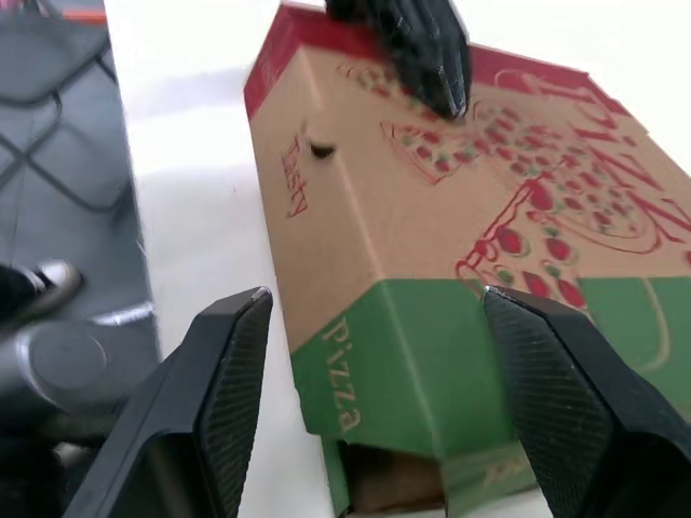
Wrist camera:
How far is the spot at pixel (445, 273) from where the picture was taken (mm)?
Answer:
116 millimetres
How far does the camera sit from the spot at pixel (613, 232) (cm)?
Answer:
16.0 centimetres
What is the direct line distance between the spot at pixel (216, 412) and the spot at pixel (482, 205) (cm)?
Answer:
11.1 centimetres
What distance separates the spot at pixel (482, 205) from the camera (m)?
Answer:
0.142 metres
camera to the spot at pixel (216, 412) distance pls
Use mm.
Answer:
62 millimetres
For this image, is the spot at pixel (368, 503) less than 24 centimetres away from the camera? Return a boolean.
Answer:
True
